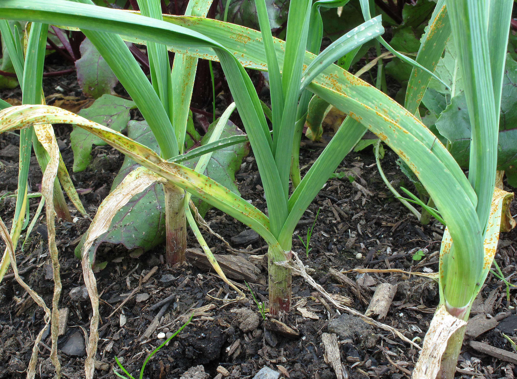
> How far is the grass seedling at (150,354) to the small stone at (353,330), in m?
0.170 m
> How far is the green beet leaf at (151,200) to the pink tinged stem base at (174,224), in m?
0.047 m
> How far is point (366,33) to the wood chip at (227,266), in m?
0.265 m
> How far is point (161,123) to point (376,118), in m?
0.172 m
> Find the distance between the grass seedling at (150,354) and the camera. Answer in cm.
37.4 cm
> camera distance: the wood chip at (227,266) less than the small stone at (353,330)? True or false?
False
